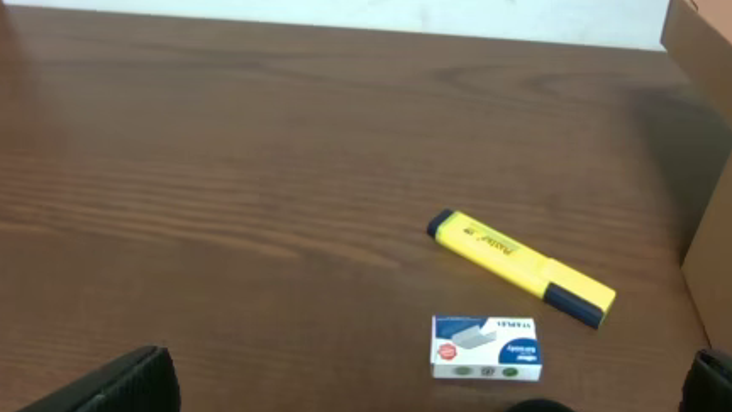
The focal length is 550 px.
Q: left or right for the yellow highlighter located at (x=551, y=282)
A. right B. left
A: A. right
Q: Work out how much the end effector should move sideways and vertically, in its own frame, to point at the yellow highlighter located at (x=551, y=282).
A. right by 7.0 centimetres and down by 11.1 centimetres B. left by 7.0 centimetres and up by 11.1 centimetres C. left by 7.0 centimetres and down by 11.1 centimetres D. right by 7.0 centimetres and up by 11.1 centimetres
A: A. right by 7.0 centimetres and down by 11.1 centimetres
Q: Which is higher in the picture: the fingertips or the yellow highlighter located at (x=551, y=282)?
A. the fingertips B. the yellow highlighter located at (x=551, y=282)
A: B. the yellow highlighter located at (x=551, y=282)
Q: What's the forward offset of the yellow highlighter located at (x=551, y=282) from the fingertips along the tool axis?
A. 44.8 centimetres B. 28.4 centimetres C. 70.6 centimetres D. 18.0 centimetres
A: D. 18.0 centimetres
